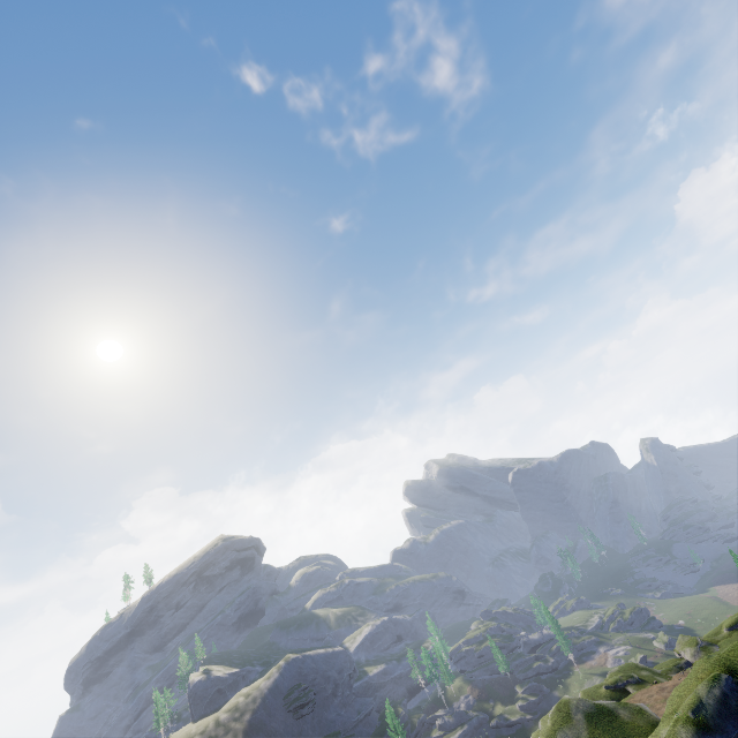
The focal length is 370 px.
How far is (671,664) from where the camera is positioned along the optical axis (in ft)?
153

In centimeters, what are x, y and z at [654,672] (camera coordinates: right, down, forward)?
(3505, 3731, 4531)

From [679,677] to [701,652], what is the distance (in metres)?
7.11

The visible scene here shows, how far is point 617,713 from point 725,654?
917cm

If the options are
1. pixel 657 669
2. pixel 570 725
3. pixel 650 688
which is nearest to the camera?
pixel 570 725

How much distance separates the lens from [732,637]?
1879 inches

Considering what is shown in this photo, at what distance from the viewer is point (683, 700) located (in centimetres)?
2480

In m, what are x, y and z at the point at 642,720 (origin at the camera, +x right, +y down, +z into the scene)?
(20.20, 25.90, 27.22)

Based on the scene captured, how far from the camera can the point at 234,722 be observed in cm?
7912

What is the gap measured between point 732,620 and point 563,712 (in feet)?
131

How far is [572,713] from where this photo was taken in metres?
29.0

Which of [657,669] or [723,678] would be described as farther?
[657,669]

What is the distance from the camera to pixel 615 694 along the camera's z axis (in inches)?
1699

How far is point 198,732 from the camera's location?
254ft

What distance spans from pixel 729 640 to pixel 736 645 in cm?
3436

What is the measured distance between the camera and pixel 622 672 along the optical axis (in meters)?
46.0

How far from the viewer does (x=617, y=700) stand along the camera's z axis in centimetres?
4247

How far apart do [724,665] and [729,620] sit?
38.5m

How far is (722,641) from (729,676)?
36.1 meters

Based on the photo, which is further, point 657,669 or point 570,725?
point 657,669

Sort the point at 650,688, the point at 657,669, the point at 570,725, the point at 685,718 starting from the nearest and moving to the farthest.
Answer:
the point at 685,718, the point at 570,725, the point at 650,688, the point at 657,669

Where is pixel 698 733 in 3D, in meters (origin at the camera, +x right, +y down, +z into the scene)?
(20.13, 22.32, 22.56)
